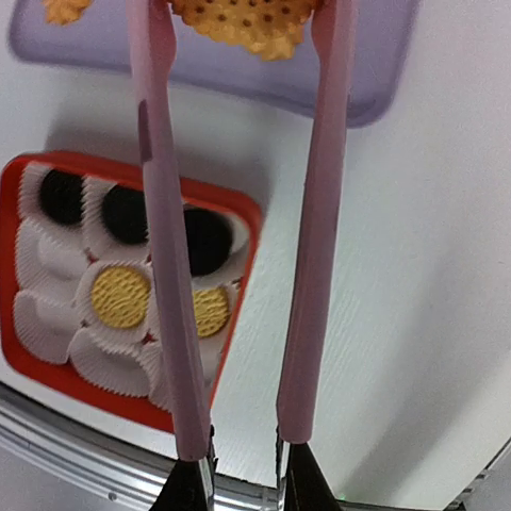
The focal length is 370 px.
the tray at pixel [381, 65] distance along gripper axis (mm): 188
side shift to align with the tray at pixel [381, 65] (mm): right: 95
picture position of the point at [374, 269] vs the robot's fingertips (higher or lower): higher
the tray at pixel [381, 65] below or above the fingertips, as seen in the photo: above
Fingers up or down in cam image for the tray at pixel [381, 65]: up
